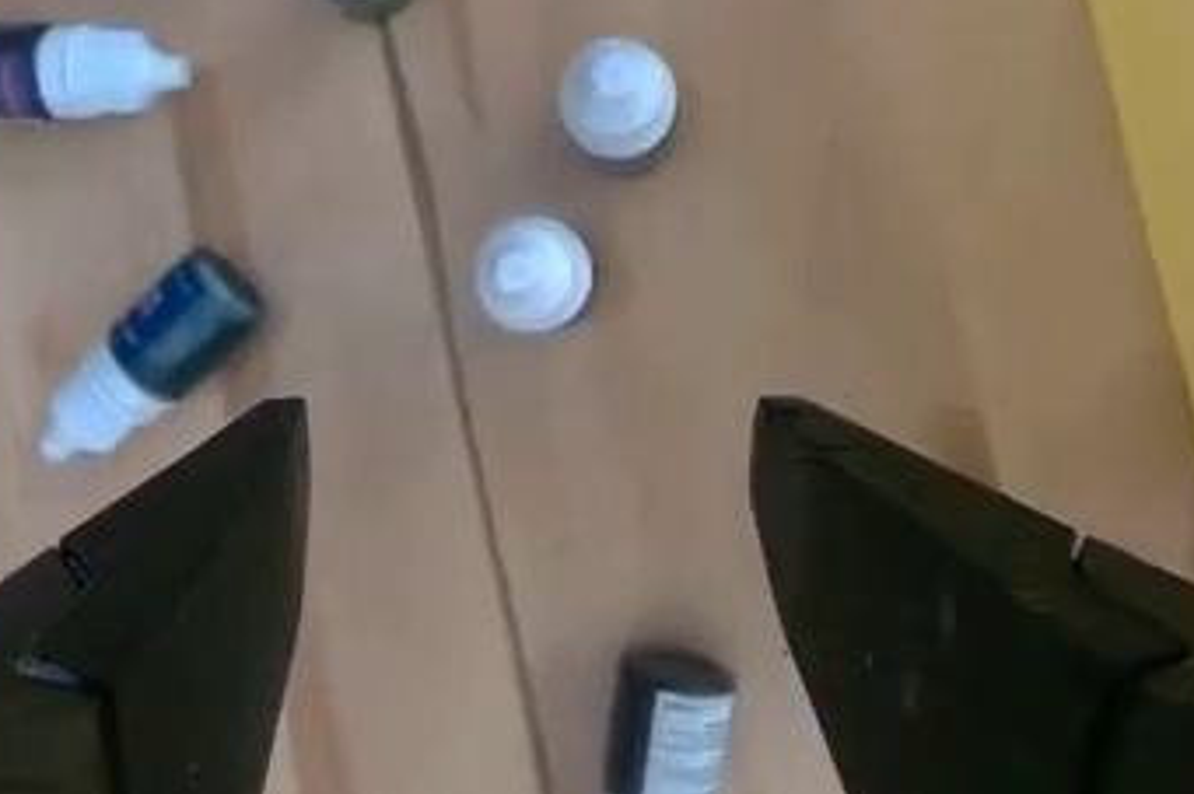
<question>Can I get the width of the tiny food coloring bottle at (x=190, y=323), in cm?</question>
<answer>1.7 centimeters</answer>
